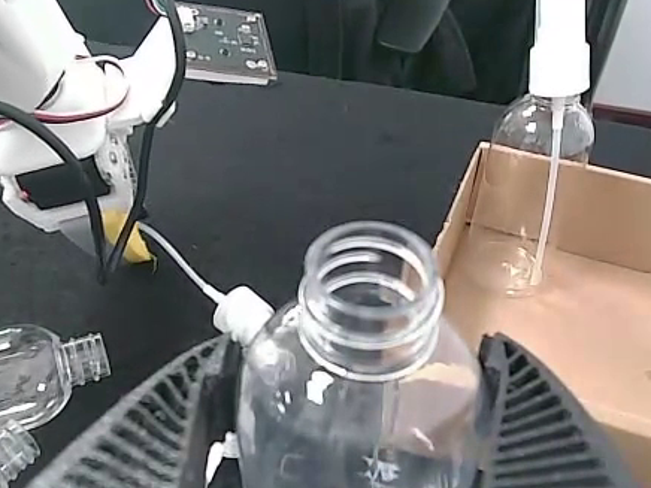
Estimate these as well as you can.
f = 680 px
State how much farther from the camera point [15, 184] is than point [587, 467]. (in cm) Answer in a sentence. Answer: The distance from the camera to point [15, 184] exceeds that to point [587, 467] by 17.7 centimetres.
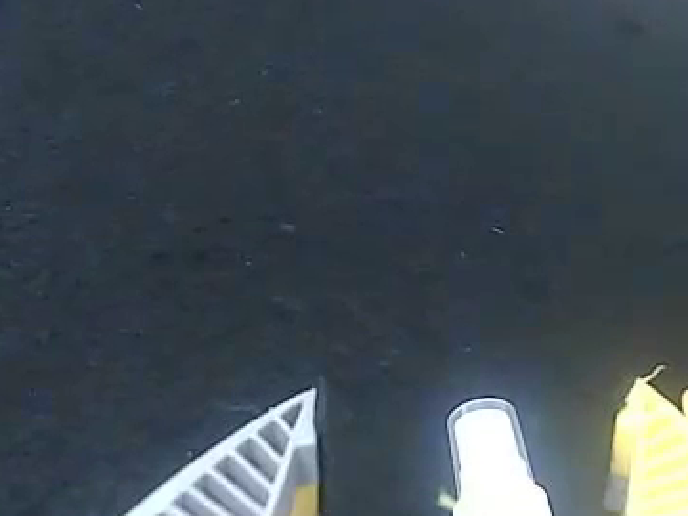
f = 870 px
State how much farther from the camera point [400, 316] is than the cap near [501, 511]. (in cm) Answer in a sentence. Answer: The distance from the camera to point [400, 316] exceeds that to the cap near [501, 511] by 6.4 centimetres.
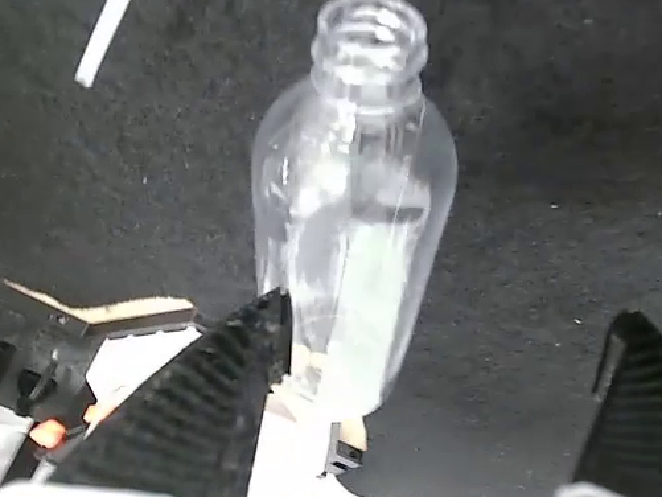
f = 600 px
State how much farther from the camera point [126, 350] is than point [230, 333]. (in cm) Answer in a sentence. Answer: The distance from the camera to point [126, 350] exceeds that to point [230, 333] by 13.3 centimetres.
